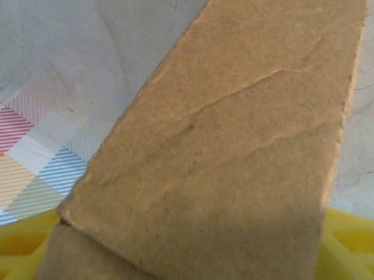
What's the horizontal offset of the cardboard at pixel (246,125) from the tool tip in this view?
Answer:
To be in line with the cardboard at pixel (246,125), the fingertips should slide 1.3 centimetres right.
